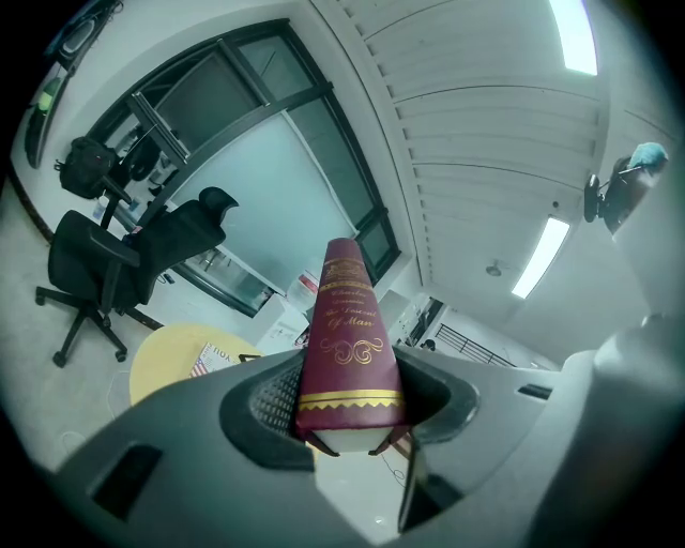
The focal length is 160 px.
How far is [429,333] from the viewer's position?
711.9cm

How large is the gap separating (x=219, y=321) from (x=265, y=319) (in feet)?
1.291

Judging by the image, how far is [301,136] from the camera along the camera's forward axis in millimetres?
1240

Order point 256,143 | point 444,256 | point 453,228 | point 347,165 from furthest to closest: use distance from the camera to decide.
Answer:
point 444,256, point 453,228, point 347,165, point 256,143

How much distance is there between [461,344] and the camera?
7.070 m

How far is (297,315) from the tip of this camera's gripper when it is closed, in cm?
124.4

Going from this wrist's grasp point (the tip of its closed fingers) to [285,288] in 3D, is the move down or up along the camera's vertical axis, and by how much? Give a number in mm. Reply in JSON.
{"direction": "down", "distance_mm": 149}

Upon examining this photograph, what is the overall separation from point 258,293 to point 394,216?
6.713ft

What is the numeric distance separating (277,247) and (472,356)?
33.059 ft

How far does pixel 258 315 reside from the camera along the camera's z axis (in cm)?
124.0

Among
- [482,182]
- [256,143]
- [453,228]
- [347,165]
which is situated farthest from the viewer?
[453,228]

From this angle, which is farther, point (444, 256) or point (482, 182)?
point (444, 256)

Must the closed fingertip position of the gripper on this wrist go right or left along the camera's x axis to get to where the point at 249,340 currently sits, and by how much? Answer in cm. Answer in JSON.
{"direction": "left", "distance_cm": 73.7}

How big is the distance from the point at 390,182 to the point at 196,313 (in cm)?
227.4

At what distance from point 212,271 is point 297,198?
106.9 centimetres

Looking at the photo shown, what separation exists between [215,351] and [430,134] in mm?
2173

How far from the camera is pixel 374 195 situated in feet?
6.805

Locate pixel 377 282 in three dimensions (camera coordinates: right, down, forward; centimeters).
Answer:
(56.5, 18.8, 265.6)

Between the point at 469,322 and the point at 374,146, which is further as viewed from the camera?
the point at 469,322

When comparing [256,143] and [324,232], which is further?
[324,232]

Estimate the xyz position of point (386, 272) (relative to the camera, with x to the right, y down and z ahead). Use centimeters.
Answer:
(73.8, 2.8, 269.5)

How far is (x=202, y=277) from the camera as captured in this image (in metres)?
1.229

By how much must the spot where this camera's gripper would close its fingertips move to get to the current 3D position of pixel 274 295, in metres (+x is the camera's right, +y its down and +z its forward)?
(-0.580, 0.158, 1.182)

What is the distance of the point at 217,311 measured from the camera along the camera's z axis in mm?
1153

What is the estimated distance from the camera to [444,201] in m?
1.734

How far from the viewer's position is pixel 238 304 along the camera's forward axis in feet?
4.799

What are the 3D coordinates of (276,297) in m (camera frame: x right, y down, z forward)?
(-0.546, 0.217, 1.275)
